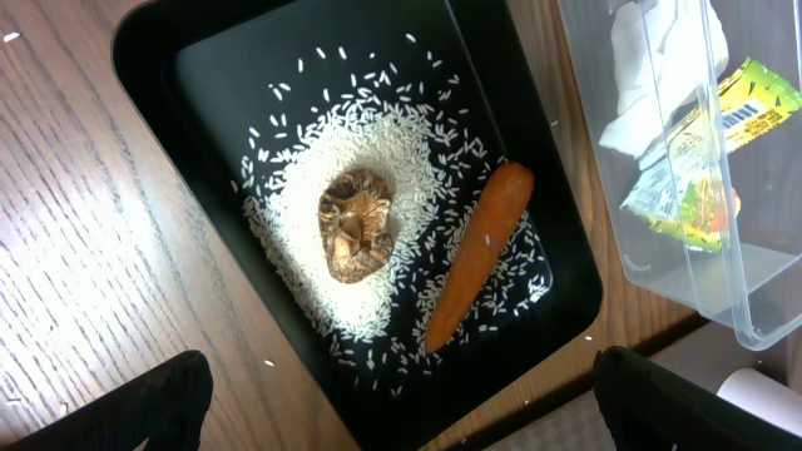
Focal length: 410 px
real length of the carrot, in millimeters? A rough figure will do. About 136 mm.
Jaw opening for the carrot, in millimeters? A rough figure will do. About 25 mm.
Camera-to-black tray range, in millimeters? A rough figure will do. Roughly 246 mm.
Measure how far the carrot near (x=510, y=186) and the black tray near (x=466, y=29) are from each other. [millimeters] A rough figure will do. The distance is about 99 mm.
